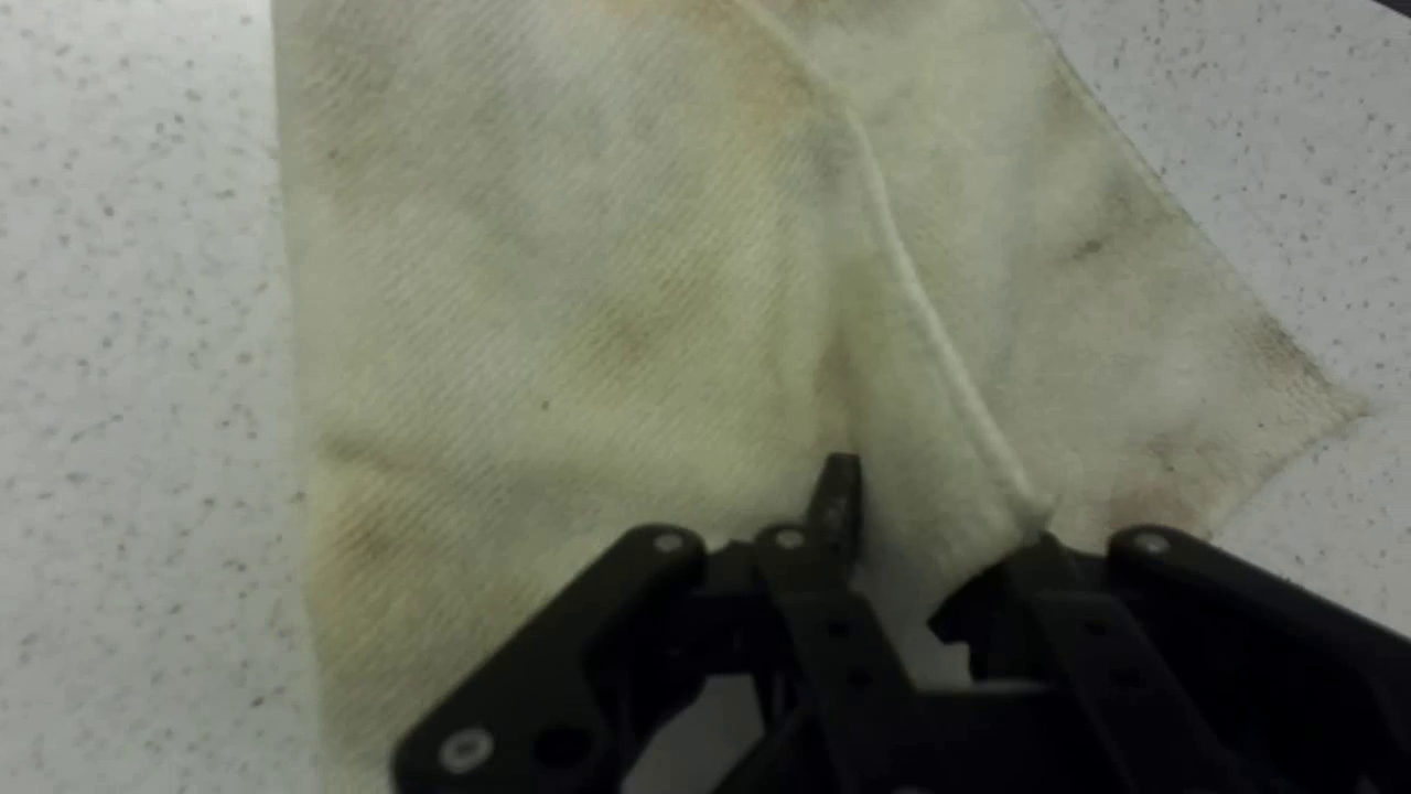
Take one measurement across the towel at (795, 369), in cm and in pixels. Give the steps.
Actual size: about 22.1 cm
Edge pixels: (300, 397), (1290, 342)
Size in pixels = sqrt((1290 - 300)^2 + (397 - 342)^2) = 992 px
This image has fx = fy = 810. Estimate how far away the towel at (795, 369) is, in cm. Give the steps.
Distance from the camera = focal length * actual size / size in pixels = 810 * 22.1 / 992 = 18.0 cm
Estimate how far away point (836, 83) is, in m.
0.170
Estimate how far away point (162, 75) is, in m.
0.147
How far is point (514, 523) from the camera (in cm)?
16.6
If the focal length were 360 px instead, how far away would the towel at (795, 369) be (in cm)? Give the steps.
Distance from the camera = focal length * actual size / size in pixels = 360 * 22.1 / 992 = 8.0 cm
